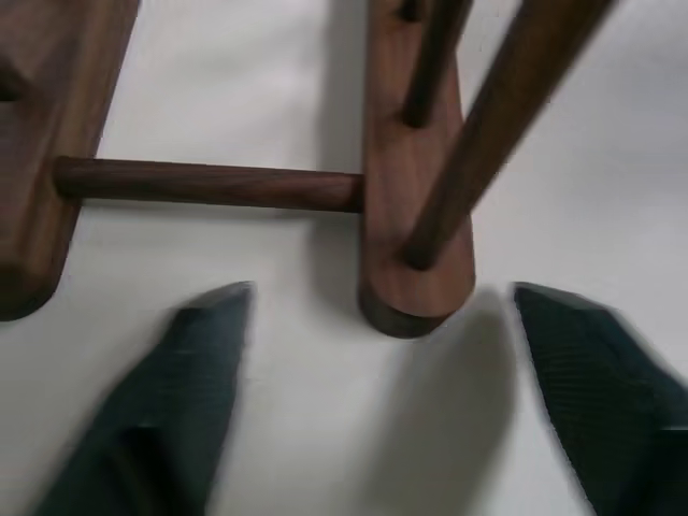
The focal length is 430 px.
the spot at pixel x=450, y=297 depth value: 3.4 inches.
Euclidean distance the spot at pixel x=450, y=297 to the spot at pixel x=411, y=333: 0.6 inches.
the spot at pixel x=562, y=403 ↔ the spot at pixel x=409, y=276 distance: 1.5 inches.
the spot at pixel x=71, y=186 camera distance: 4.1 inches.
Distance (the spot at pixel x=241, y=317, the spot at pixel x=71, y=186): 2.1 inches.
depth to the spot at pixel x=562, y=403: 3.1 inches.
